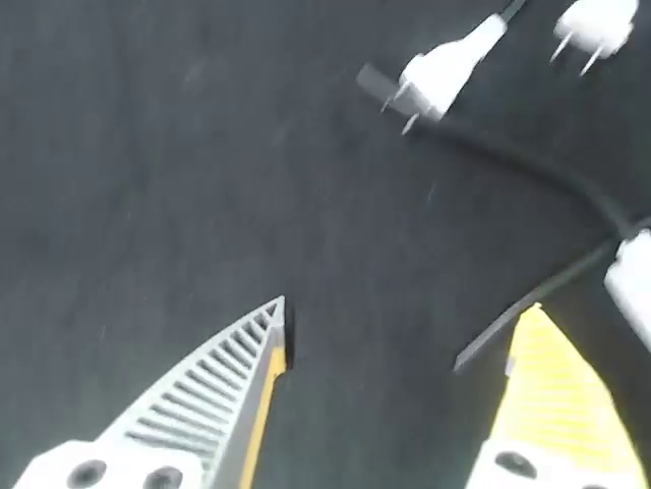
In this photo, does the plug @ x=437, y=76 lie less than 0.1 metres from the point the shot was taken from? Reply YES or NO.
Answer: NO.
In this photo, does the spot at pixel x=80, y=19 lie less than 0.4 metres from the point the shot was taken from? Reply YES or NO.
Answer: YES.
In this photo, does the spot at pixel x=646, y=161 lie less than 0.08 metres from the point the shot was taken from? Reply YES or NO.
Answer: NO.
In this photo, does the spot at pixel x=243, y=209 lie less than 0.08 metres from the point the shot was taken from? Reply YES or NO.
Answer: NO.
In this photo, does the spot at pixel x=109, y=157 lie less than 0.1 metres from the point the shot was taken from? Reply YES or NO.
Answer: NO.
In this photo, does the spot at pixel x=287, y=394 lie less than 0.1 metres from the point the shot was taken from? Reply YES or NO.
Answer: NO.
